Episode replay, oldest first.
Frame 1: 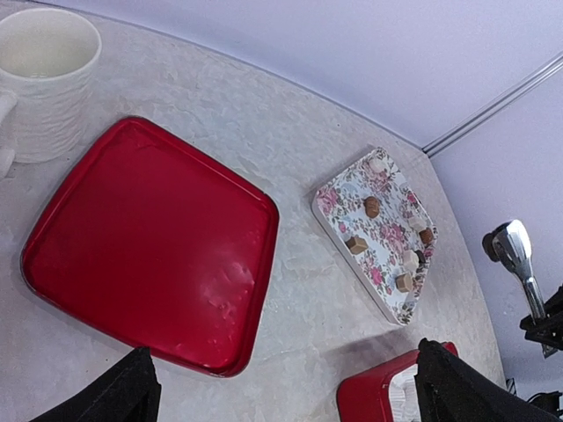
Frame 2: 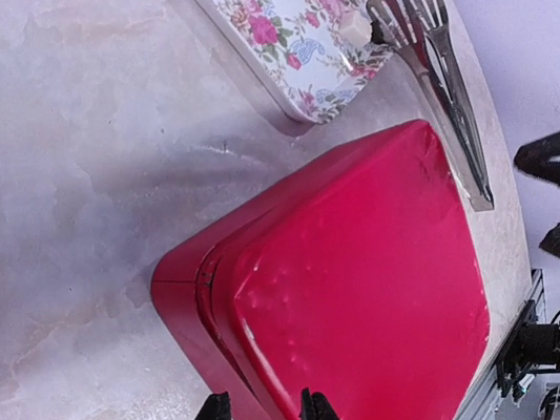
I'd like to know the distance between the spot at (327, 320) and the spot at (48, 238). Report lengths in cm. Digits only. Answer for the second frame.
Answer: 12.3
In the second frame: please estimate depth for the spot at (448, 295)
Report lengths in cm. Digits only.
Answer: 20.4
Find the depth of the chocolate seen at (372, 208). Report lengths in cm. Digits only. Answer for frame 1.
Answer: 44.6
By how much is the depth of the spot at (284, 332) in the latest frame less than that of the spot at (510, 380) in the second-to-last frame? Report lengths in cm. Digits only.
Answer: 47.5
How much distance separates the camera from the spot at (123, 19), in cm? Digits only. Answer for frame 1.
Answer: 33.5
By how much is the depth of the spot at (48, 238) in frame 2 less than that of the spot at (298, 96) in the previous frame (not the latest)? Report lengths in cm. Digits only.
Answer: 35.3
